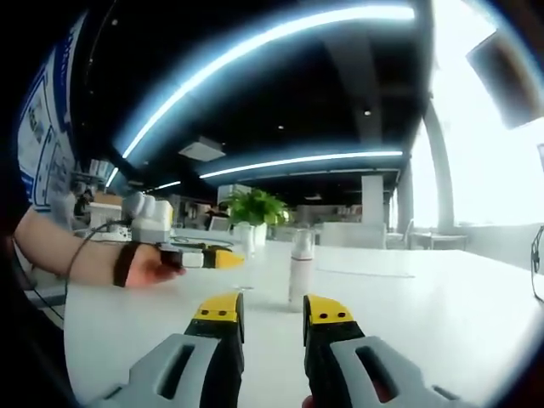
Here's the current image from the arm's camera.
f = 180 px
the spot at x=181, y=146 camera depth - 3.650m
distance camera to the potted plant located at x=255, y=208 - 0.929m
depth reading for the white pump bottle located at x=301, y=268 - 0.240m
viewer distance to the spot at x=378, y=95 - 1.965m
distance camera to the spot at x=317, y=185 - 5.308m
closer one (the spot at x=402, y=304, the spot at x=128, y=237) - The spot at x=402, y=304
distant one of the spot at x=257, y=235, the spot at x=172, y=262 - The spot at x=257, y=235
